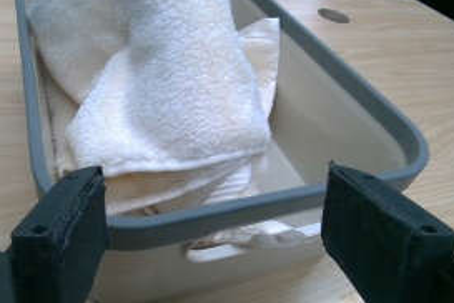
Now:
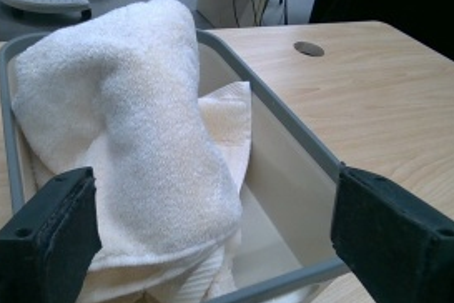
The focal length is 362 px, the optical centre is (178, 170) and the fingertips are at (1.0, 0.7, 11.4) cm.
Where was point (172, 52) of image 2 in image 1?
out of view
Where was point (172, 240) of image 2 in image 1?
[198, 145]
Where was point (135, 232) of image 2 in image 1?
[157, 138]
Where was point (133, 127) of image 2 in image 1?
[161, 26]
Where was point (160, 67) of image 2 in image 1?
out of view
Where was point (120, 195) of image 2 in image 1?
[142, 100]
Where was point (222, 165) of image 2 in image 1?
[253, 79]
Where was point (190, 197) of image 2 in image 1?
[220, 100]
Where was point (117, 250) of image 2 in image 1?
[136, 155]
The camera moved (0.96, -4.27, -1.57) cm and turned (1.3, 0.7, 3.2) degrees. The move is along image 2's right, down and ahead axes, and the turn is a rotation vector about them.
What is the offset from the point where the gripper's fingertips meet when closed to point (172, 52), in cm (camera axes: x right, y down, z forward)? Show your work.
Match in image 1: out of view, so can't triangulate
Depth ~ 20.8 cm
Right of the camera = (x - centre x) * depth / focal length = (172 - 178) * 20.8 / 362 = -0.3 cm
Down from the camera = (y - centre y) * depth / focal length = (52 - 170) * 20.8 / 362 = -6.8 cm
Offset = (right, down, depth) - fingertips = (-0.3, -6.8, 20.8) - (1.0, 0.7, 11.4) = (-1.3, -7.5, 9.4) cm
Between the fingers? no
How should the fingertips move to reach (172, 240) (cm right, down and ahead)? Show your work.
Match in image 1: (198, 145)
Lens distortion: small
Without the rotation = (198, 145) rotated by (-1.3, -0.7, -3.2) degrees = (192, 152)
Shift in y = 152 - 240 = -88 px
Pixels from centre = 152 - 170 = -18 px
Depth = (focal length * move down - pixels from centre * move ahead) / shift = (362 * (-4.27) - (-18) * (-1.57)) / (-88) = (-1545.74 - 28.26) / (-88) = -1574 / (-88) = 17.9 cm
Right of the camera = (x - centre x) * depth / focal length = (172 - 178) * 17.9 / 362 = -0.3 cm
Down from the camera = (y - centre y) * depth / focal length = (240 - 170) * 17.9 / 362 = 3.5 cm
Offset = (right, down, depth) - fingertips = (-0.3, 3.5, 17.9) - (1.0, 0.7, 11.4) = (-1.3, 2.8, 6.5) cm
Between the fingers? no
